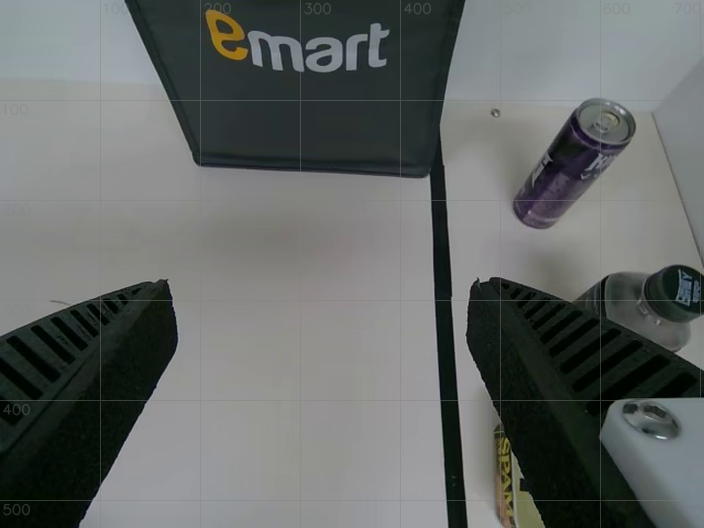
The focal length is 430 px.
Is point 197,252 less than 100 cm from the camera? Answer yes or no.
Yes.
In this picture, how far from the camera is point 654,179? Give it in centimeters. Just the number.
55.5
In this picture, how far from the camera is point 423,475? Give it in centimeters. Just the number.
39.8
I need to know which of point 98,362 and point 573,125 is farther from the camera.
point 573,125
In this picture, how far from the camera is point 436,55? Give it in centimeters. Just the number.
37.5
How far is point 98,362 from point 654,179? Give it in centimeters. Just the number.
65.9
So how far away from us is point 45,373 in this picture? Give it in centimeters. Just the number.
7.8
